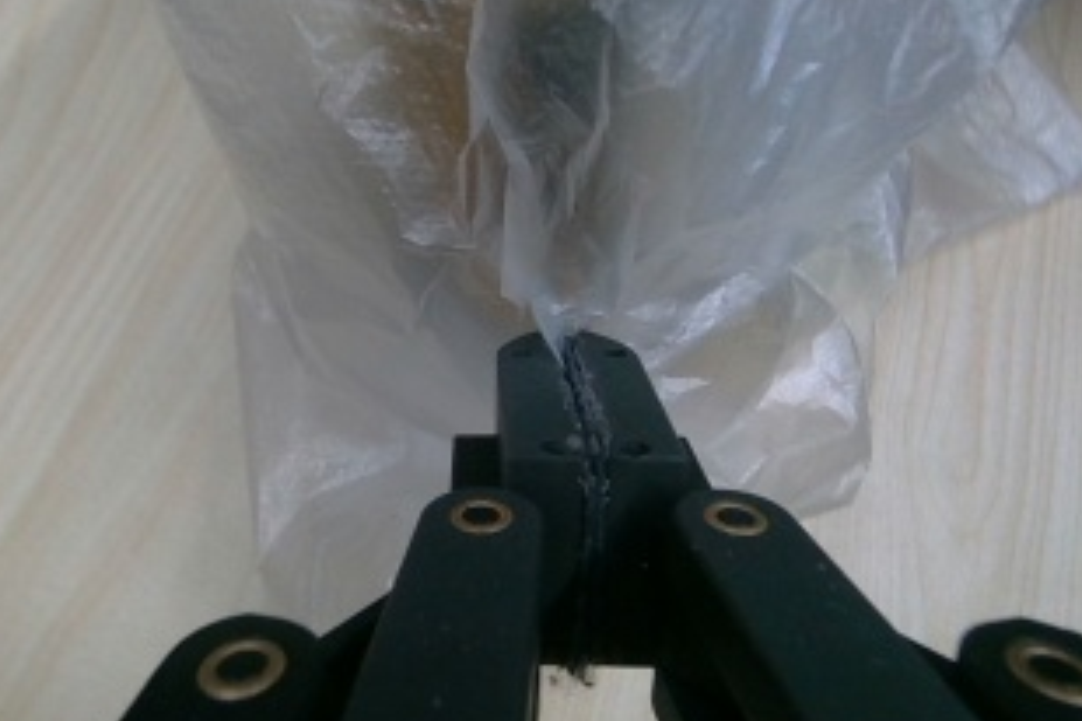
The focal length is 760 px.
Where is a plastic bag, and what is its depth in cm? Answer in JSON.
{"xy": [632, 131], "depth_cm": 14.8}
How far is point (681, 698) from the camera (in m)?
0.072
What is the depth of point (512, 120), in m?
0.143
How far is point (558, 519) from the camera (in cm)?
8.1
